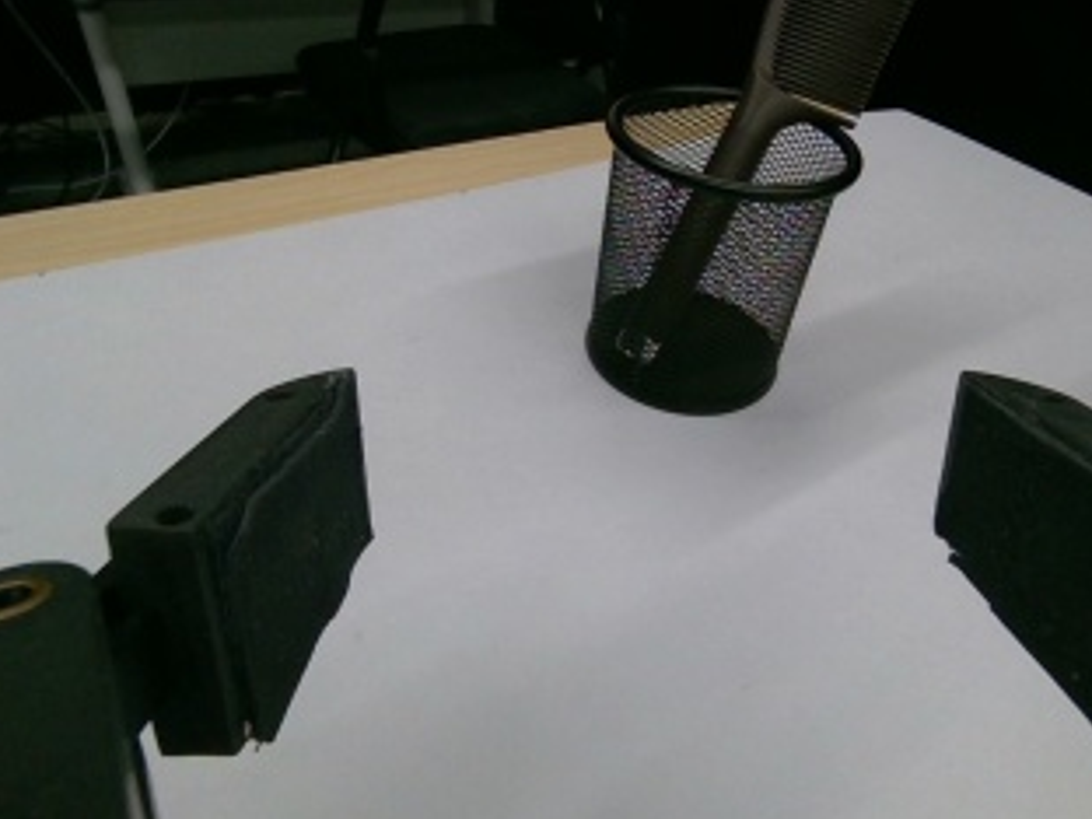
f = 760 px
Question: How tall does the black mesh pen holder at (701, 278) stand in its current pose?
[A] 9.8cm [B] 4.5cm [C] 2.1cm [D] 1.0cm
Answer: A

